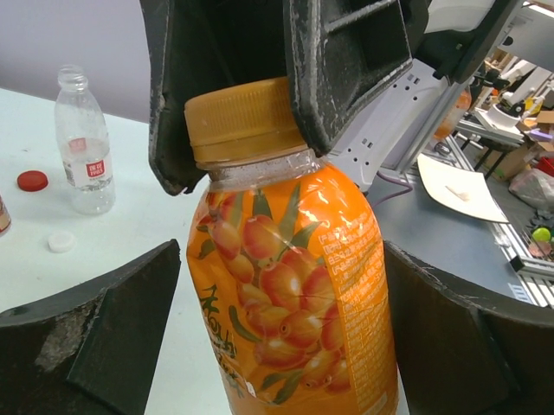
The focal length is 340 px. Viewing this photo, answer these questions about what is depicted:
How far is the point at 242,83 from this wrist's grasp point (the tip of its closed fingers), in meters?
0.078

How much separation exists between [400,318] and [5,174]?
655mm

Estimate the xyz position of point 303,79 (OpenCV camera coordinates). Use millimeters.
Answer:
(5, -30, 79)

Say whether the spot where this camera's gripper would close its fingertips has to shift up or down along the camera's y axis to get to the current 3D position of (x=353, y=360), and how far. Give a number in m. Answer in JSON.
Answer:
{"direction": "down", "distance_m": 0.021}

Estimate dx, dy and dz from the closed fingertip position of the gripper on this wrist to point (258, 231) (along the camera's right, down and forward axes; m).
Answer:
(-0.003, -0.013, -0.067)

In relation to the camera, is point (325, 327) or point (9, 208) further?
point (9, 208)

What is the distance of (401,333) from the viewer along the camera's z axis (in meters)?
0.117

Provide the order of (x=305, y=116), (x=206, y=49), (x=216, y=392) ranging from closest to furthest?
1. (x=305, y=116)
2. (x=206, y=49)
3. (x=216, y=392)

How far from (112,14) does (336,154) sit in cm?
53.7

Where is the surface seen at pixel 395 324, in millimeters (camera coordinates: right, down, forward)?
(42, 42, 123)

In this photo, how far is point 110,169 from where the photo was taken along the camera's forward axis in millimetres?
512

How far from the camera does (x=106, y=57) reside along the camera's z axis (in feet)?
2.374

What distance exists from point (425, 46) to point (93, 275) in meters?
0.543

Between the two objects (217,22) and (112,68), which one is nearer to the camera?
(217,22)

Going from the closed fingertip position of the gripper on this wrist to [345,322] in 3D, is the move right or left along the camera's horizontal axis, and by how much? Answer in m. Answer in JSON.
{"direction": "right", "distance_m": 0.018}

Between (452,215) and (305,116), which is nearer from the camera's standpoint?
(305,116)

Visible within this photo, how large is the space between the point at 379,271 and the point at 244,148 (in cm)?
5.1

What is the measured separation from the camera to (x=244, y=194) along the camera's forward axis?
0.280 ft

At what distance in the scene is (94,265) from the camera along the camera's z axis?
0.476 metres

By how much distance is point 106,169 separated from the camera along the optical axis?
0.504 m

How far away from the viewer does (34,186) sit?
534mm

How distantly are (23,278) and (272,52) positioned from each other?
18.26 inches

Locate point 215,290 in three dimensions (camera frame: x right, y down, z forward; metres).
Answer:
(-0.017, 0.021, 0.088)

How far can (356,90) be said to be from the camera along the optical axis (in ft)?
0.354

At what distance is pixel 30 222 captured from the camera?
1.625 ft

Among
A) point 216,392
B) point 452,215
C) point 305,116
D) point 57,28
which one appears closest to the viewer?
point 305,116

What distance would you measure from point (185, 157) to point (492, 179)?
330.1cm
